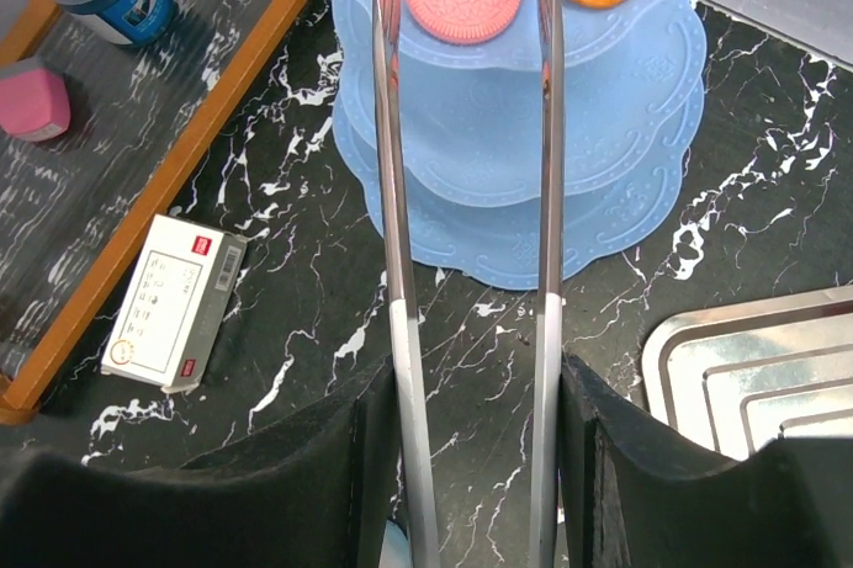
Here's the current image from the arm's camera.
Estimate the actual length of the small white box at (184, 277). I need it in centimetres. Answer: 11.2 centimetres
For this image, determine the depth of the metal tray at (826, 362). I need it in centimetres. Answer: 37.0 centimetres
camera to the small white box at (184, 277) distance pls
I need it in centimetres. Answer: 36.6 centimetres
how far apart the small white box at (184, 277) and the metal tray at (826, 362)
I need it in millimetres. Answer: 449 millimetres
